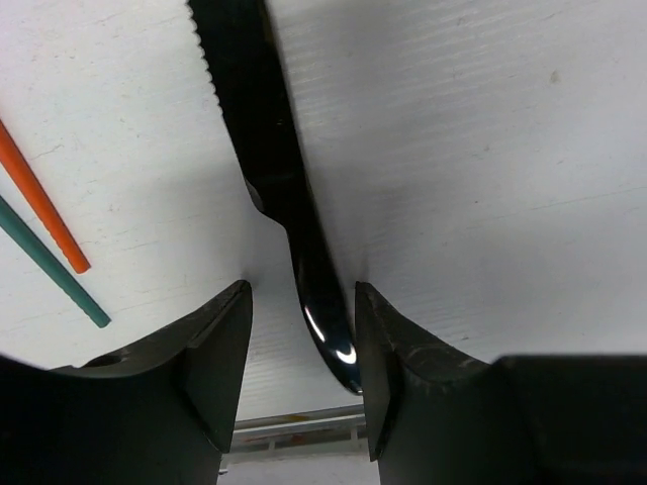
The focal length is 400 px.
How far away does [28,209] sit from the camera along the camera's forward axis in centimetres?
13.3

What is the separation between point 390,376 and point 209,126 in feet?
0.276

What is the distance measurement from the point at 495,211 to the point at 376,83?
5.8 cm

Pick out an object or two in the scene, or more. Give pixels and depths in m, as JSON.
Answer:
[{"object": "black knife", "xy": [265, 132], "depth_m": 0.115}, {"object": "red chopstick", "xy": [40, 207], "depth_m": 0.130}]

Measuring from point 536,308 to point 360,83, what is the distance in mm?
111

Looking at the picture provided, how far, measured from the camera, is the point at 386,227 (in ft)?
0.437

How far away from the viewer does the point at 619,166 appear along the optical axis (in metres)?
0.117

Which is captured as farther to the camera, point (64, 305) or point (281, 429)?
point (281, 429)

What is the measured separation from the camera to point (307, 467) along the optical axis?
0.226 m

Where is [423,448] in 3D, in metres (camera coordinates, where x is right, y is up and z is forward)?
(0.017, -0.032, 0.063)

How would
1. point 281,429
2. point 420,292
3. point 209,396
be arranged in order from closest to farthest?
1. point 209,396
2. point 420,292
3. point 281,429

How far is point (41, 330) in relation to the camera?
170 mm

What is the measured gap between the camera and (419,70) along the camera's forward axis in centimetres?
10.4

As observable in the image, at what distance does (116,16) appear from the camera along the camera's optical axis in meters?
0.099

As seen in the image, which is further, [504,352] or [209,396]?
[504,352]

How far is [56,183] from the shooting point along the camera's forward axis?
0.417 feet

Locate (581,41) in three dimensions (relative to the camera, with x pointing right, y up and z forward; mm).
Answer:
(67, 51, 99)
